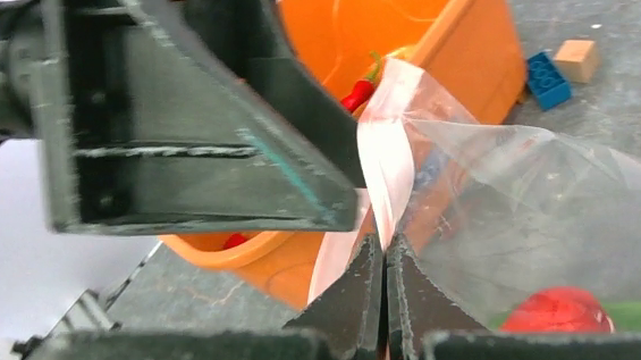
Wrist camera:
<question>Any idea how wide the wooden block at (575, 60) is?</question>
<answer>4.4 cm.</answer>
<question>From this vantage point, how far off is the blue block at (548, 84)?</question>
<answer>48.3 cm.</answer>
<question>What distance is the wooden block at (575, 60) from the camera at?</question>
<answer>46.8 cm.</answer>
